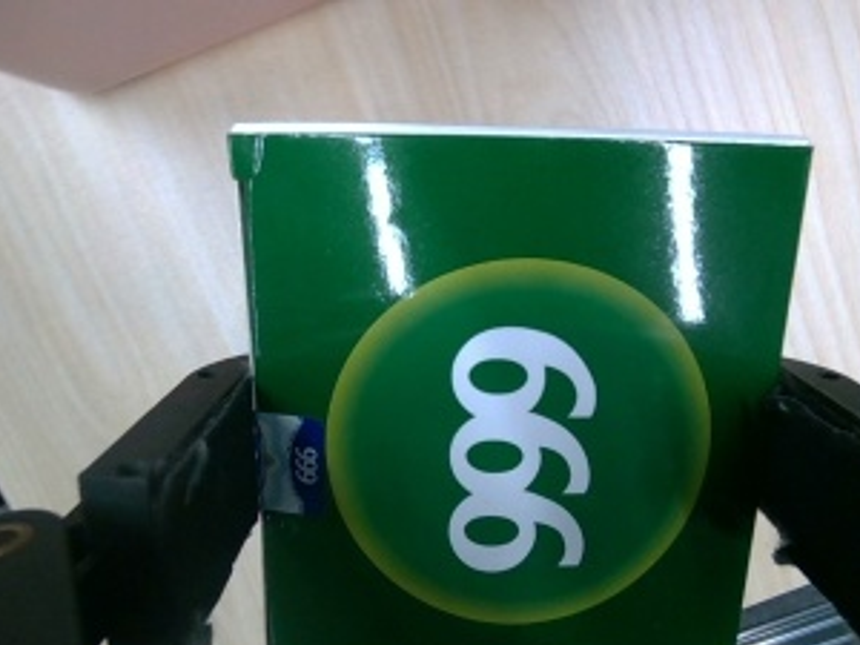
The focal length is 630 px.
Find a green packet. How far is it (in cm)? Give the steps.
Position in the image: (520, 285)
Edge pixels: (259, 405), (755, 405)
Apparent size = 755 - 259 = 496 px
Physical size: about 6.6 cm
Distance from the camera = focal length * physical size / apparent size = 630 * 6.6 / 496 = 8.4 cm
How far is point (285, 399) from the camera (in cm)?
8.2
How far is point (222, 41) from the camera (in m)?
0.213
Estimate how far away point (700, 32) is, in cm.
22.6
